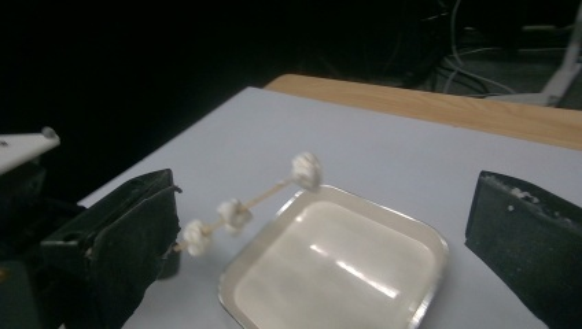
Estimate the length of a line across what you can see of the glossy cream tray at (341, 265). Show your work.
True size ≈ 17.5 cm
Edges: (235, 257), (446, 257)
Apparent size = 446 - 235 = 211 px
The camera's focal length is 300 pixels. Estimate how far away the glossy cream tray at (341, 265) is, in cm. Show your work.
Distance = focal length * true size / apparent size = 300 * 17.5 / 211 = 24.9 cm
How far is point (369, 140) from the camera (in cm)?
37.3
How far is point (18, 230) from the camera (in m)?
0.191
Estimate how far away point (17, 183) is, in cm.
18.3
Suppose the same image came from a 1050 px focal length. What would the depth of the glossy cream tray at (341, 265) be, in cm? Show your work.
Distance = focal length * true size / apparent size = 1050 * 17.5 / 211 = 87.1 cm
